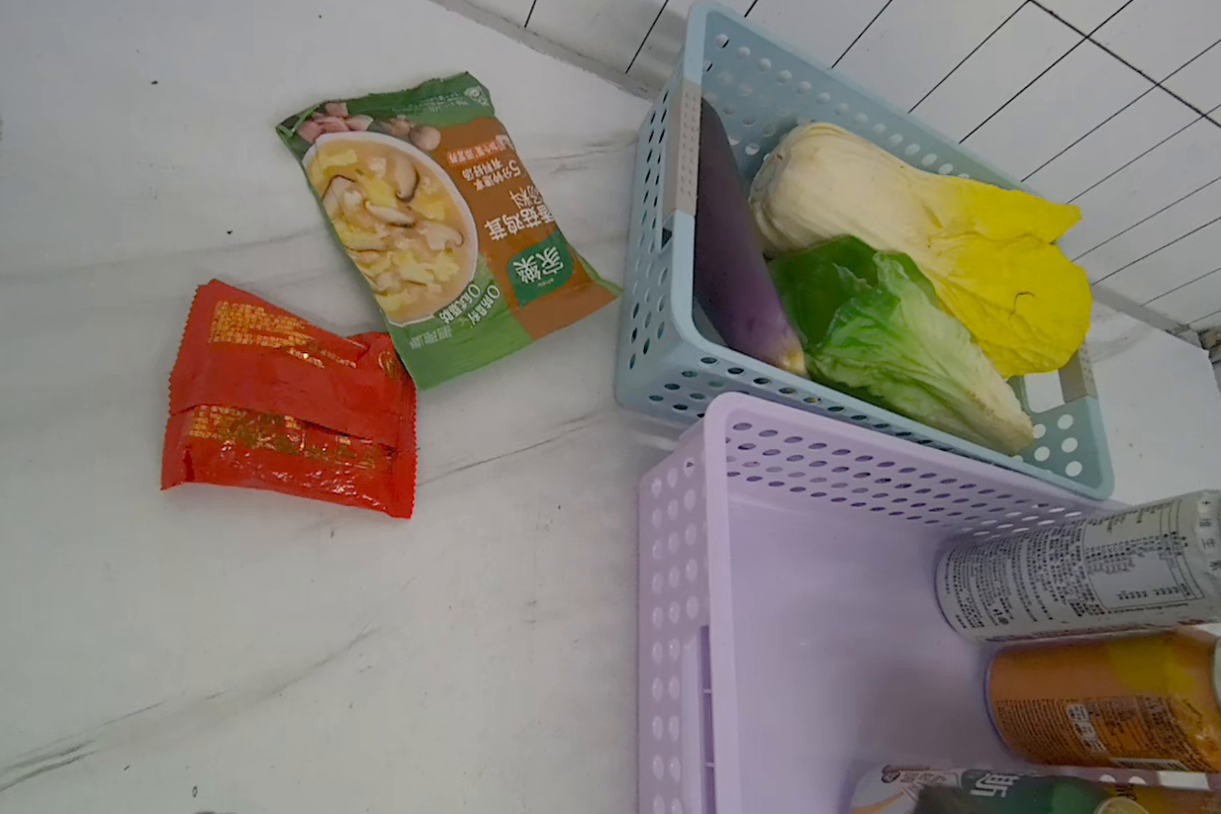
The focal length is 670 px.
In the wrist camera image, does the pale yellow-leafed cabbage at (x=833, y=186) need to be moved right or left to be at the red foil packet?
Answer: Left.
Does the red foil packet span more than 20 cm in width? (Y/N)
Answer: N.
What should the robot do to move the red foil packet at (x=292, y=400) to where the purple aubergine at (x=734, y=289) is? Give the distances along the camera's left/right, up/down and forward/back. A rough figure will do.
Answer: Right 20 cm; up 6 cm; forward 8 cm.
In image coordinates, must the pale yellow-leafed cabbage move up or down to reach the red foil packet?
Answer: Down.
